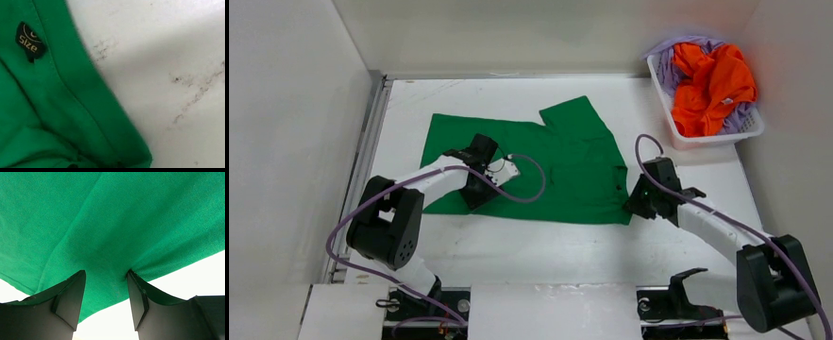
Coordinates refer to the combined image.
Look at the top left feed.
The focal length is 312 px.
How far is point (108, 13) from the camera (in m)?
0.133
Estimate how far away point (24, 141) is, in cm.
17.1
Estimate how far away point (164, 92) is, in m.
0.138
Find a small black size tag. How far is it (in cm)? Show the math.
Position in the image: (30, 42)
Opposite edges: (18, 25), (40, 58)
Size in pixels = √((40 − 18)² + (58 − 25)²) = 40 px
True size ≈ 1.8 cm
Depth = focal length × true size ÷ size in pixels = 312 × 1.8 ÷ 40 = 14.0 cm
